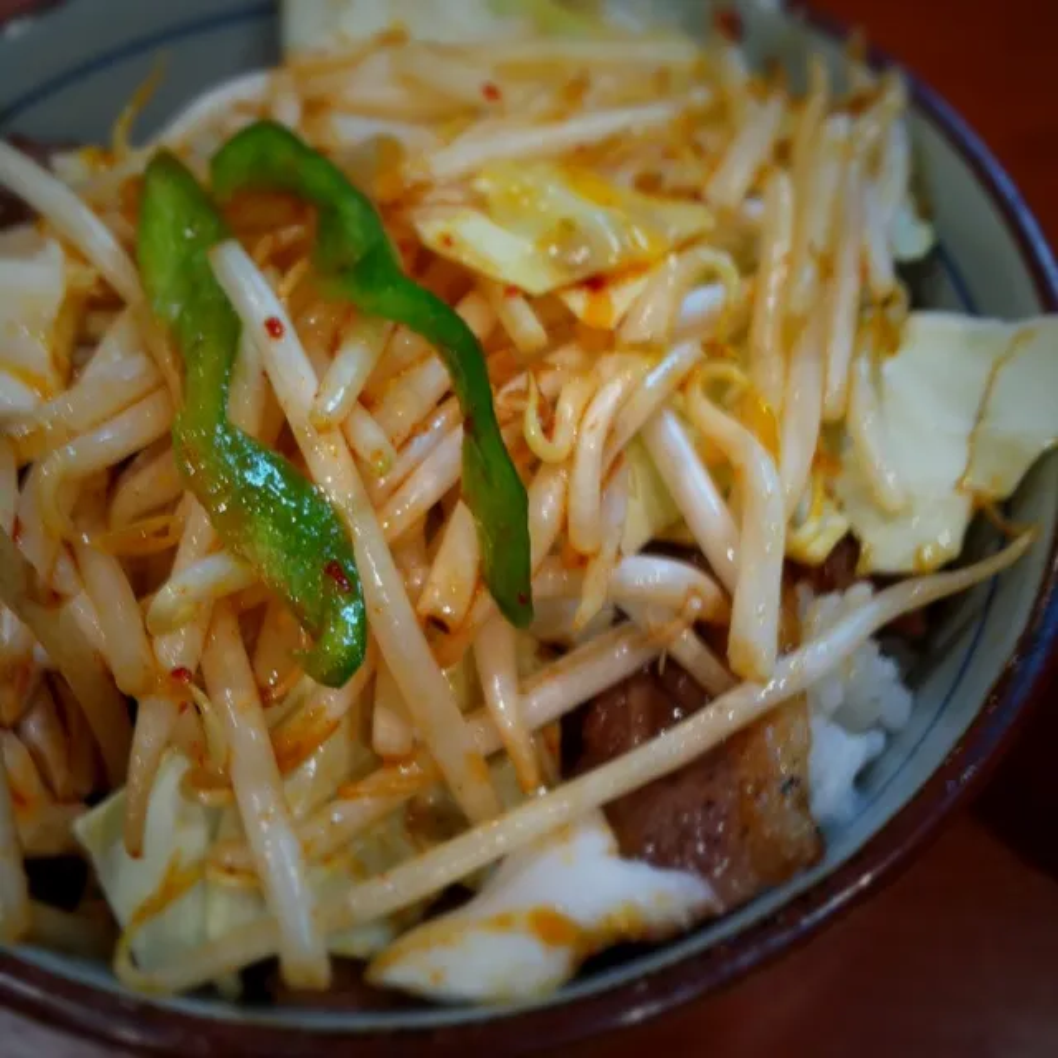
A ruler laid along the stir-fried vegetable at (233, 457) would read about 5cm.
The browned meat piece at (713, 791) sits 17cm from the camera.
The span of the browned meat piece at (713, 791) from edge to edge is 3cm.
Looking through the camera, the stir-fried vegetable at (233, 457) is about 17cm away.
The Euclidean distance from the stir-fried vegetable at (233, 457) to the browned meat piece at (713, 791) measures 6cm.
